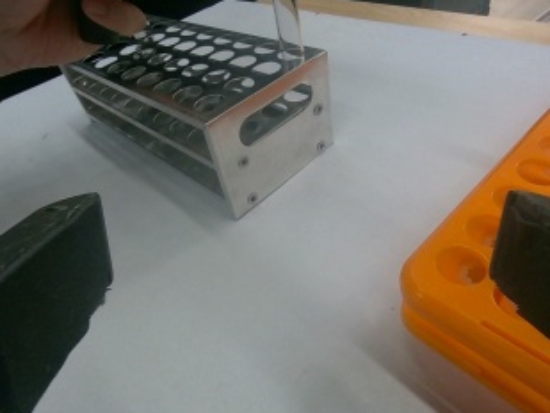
Which lies at a shorter distance from the camera: the metal rack at [207, 102] or the point at [91, 296]? Tell me briefly.
The point at [91, 296] is nearer the lens.
Which lies at a shorter distance from the camera: the point at [337, 257] or the point at [493, 171]? Tell me briefly.
The point at [493, 171] is nearer the lens.
Which lies at a shorter distance from the camera: the point at [41, 404] or the point at [262, 228]? Tell me briefly.
The point at [41, 404] is nearer the lens.
Which lies at a shorter distance from the camera: the point at [469, 383] or the held tube at [287, 22]? Tell me briefly.
The point at [469, 383] is nearer the lens.
So how far away from us is the point at [317, 194] in this picture in cm? Tell me briefly.
Maybe 26.2 cm.
The point at [91, 296] from the held tube at [287, 22], distance in cm? Tell me briefly.
Somewhere around 20.6 cm.
